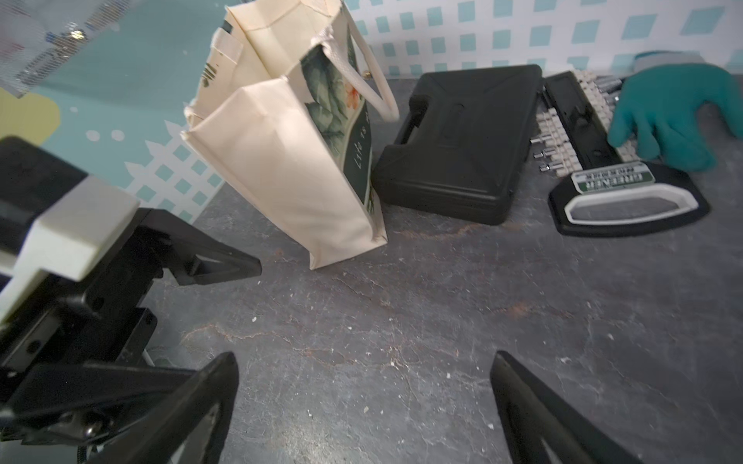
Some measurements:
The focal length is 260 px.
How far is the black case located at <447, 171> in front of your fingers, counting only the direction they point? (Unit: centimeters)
about 27.1cm
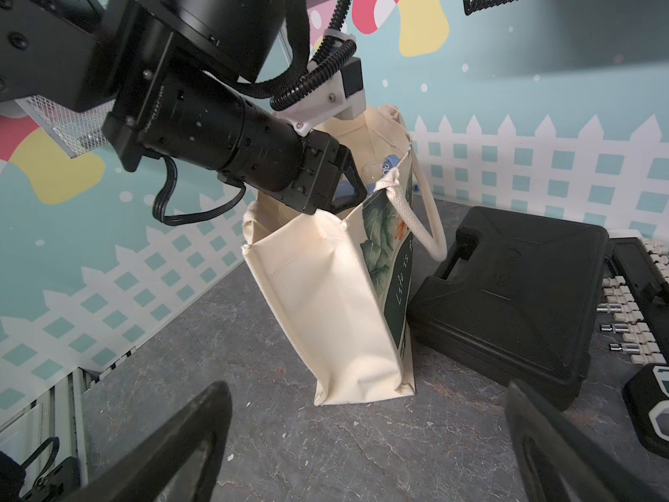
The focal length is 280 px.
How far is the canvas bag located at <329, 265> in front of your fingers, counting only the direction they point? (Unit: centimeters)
about 15.9cm
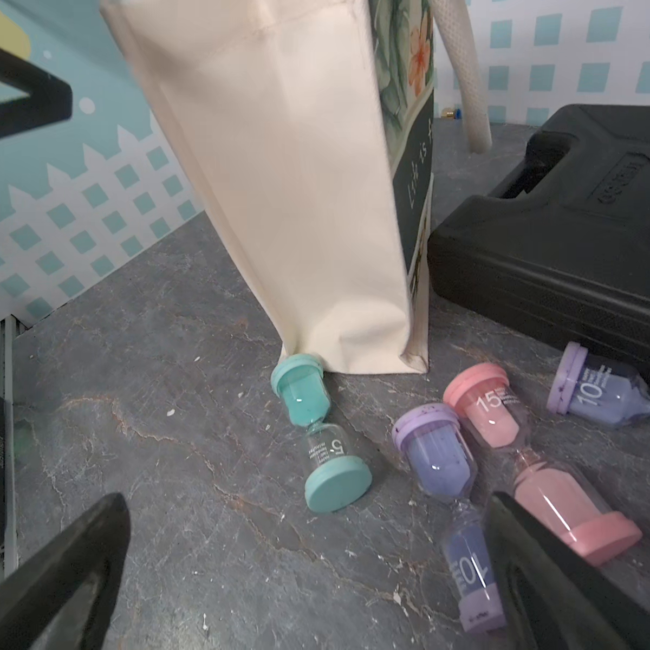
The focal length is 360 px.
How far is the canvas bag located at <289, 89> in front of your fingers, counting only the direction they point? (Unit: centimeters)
about 15.5cm
